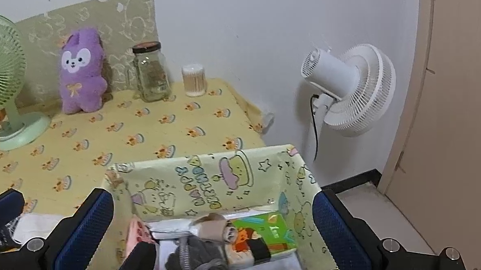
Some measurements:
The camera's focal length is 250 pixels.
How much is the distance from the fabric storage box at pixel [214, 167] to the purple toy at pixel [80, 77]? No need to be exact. 48 cm
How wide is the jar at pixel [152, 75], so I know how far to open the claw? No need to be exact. 7 cm
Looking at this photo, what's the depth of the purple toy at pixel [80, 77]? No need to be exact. 56 cm
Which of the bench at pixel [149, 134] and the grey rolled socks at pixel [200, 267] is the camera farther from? The bench
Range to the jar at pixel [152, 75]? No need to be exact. 59 cm
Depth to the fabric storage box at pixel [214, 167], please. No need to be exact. 25 cm
